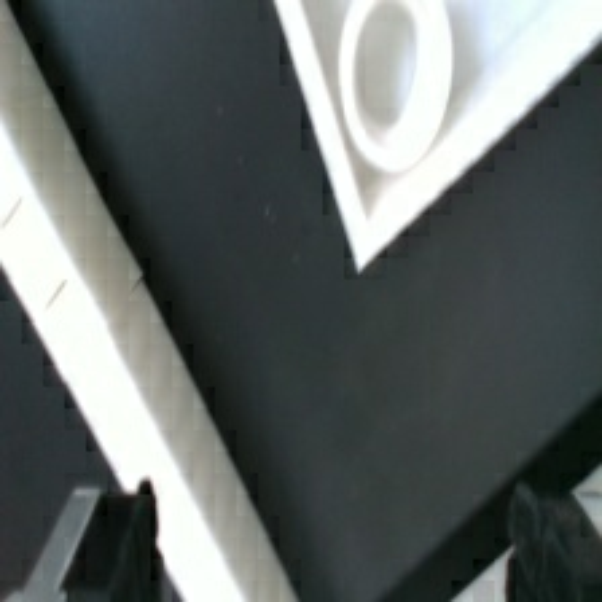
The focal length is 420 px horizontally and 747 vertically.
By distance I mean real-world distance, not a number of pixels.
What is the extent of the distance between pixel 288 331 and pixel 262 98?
53 millimetres

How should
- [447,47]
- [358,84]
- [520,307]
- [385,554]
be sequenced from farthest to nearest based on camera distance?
[385,554]
[520,307]
[358,84]
[447,47]

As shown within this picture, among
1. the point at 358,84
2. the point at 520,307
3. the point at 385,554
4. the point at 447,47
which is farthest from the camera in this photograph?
the point at 385,554

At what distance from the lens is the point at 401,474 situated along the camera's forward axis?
0.187 meters

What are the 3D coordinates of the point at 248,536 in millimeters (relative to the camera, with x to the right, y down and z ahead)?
(-24, 57, 180)

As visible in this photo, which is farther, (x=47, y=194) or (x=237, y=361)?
(x=237, y=361)

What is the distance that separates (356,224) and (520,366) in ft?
0.292

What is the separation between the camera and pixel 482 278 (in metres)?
0.168

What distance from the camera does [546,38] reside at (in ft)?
0.413

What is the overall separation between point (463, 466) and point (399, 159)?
95 mm

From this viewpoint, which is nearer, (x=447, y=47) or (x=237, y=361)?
(x=447, y=47)

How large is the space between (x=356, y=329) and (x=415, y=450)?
0.042 metres

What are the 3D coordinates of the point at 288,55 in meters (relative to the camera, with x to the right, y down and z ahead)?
(-0.006, -0.049, 0.153)

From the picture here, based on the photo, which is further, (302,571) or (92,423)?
(302,571)

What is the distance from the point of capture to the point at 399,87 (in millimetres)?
146

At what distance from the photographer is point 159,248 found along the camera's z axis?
0.552 feet

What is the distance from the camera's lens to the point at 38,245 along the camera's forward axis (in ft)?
0.457

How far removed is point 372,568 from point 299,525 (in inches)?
1.41

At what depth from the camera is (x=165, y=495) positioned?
0.513 ft

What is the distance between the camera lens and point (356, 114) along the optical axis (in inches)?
5.02

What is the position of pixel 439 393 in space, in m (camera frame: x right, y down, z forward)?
(0.056, 0.023, 0.178)

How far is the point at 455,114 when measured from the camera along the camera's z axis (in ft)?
0.459

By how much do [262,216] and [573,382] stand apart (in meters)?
0.133
